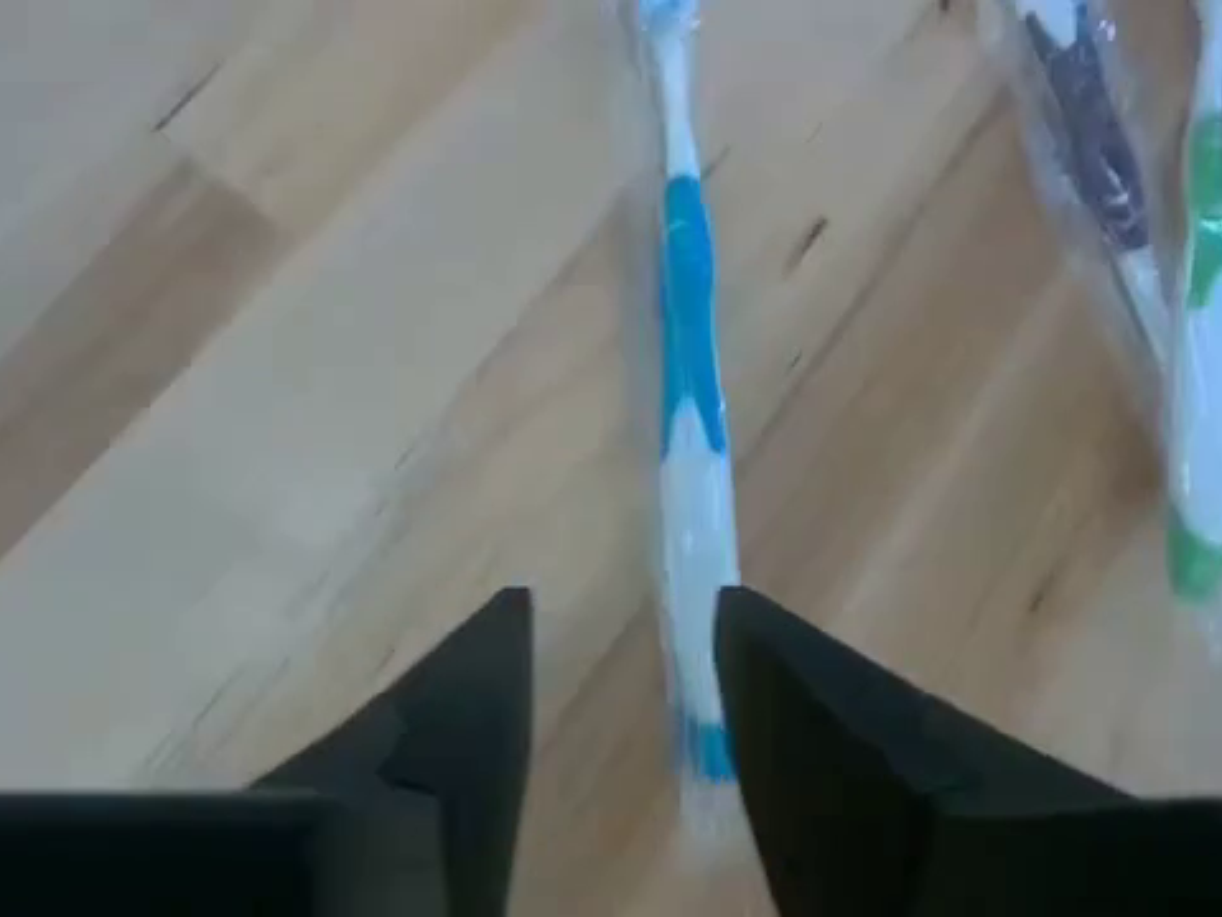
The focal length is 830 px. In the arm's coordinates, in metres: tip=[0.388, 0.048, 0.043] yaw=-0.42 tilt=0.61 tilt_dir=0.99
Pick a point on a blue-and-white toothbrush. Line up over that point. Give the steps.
Blue-and-white toothbrush: at (696, 469)
Spot straight below the gripper: (587, 632)
Gap right in the image ~ 0.022 m
Gap up in the image ~ 0.032 m
Image right, in the arm's axes = (cos(yaw), sin(yaw)) = (cos(-0.42), sin(-0.42)) = (0.913, -0.408)
Image up, in the arm's axes = (-sin(yaw), cos(yaw)) = (0.408, 0.913)
Move = gap right * image right + gap up * image up = 0.022 * (0.913, -0.408) + 0.032 * (0.408, 0.913) = (0.033, 0.020) m
New position = tip + move = (0.388, 0.048) + (0.033, 0.020) = (0.421, 0.068) m
Distance to move = sqrt(0.033**2 + 0.020**2) = 0.039 m
Lined up before moving (within 0.02 m)? 0.039 >= 0.02, so no
